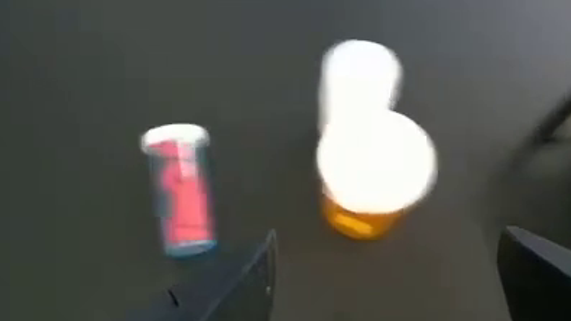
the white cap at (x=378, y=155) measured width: 5 centimeters.
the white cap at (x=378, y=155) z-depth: 19 centimeters.
